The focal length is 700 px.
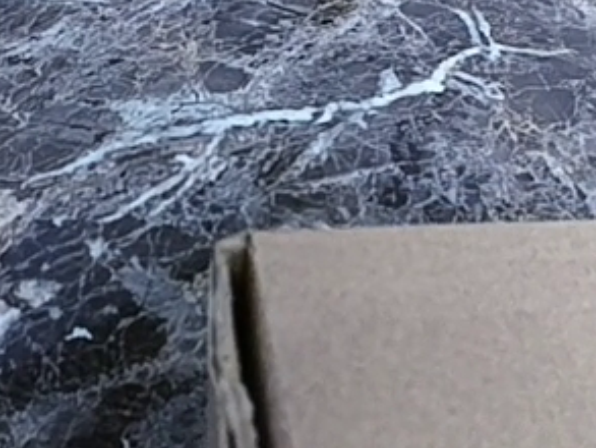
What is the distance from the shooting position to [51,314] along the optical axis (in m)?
0.16

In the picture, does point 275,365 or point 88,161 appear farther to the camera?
point 88,161

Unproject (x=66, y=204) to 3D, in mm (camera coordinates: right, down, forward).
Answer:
(-63, -6, 182)

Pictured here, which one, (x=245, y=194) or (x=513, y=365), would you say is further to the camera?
(x=245, y=194)

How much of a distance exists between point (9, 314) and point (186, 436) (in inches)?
2.09

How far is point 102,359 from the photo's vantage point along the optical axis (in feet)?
0.52

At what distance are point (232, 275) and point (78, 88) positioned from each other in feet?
0.51

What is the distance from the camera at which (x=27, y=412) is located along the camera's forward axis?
0.480ft

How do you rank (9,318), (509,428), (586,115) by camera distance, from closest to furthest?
(509,428), (9,318), (586,115)

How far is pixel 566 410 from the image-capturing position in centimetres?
6.4

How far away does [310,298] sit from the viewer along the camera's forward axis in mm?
70

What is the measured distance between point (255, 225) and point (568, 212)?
10.9 cm

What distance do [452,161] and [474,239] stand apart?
0.15 meters

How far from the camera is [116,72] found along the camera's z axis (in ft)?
0.71

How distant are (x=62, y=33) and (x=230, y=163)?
0.261 feet

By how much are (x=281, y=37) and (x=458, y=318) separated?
0.19m

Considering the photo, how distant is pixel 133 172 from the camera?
19.4cm

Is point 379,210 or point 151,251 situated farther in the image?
point 379,210

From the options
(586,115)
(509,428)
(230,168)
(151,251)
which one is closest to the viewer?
(509,428)

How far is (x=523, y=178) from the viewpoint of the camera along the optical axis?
229 millimetres

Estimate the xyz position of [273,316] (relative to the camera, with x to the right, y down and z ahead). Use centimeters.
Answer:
(-0.2, 0.9, 6.8)

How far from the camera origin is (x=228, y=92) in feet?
0.72

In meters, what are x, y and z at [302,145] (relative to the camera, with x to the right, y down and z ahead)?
(0.001, -0.024, 0.214)
